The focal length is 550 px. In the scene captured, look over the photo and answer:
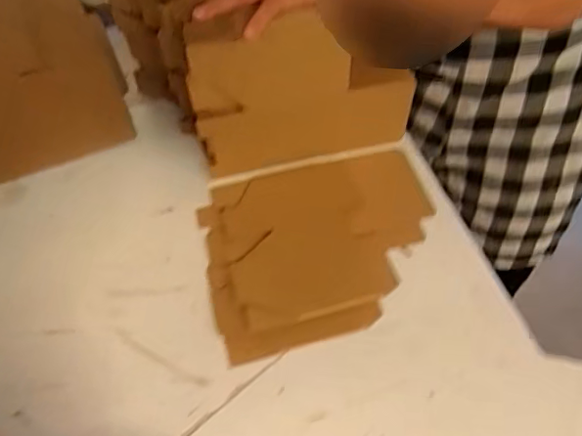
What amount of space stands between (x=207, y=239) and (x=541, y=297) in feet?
4.588

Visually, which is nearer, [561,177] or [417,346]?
[417,346]

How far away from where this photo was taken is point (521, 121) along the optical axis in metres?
0.705

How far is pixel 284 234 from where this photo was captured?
619 millimetres

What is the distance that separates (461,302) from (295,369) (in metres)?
0.187

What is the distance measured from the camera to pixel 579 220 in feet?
5.467

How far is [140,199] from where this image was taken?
67.6cm

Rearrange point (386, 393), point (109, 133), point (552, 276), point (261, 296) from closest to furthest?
point (386, 393)
point (261, 296)
point (109, 133)
point (552, 276)

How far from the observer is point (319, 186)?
66.3cm

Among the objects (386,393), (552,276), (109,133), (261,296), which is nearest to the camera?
(386,393)

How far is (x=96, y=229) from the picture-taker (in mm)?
649

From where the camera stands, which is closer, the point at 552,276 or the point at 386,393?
the point at 386,393

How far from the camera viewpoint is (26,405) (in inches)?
20.31

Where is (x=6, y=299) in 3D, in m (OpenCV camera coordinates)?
(-0.294, 0.085, 0.580)

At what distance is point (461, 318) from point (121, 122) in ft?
1.585

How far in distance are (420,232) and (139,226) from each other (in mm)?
325

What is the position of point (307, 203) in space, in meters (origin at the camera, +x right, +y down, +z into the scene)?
(0.020, -0.016, 0.643)

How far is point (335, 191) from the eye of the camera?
656 millimetres

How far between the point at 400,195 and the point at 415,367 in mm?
207

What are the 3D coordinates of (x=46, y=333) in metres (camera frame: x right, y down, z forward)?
(-0.244, 0.116, 0.559)

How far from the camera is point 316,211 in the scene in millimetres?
638

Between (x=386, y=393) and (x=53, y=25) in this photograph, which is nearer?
(x=386, y=393)

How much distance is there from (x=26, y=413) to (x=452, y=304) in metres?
0.424
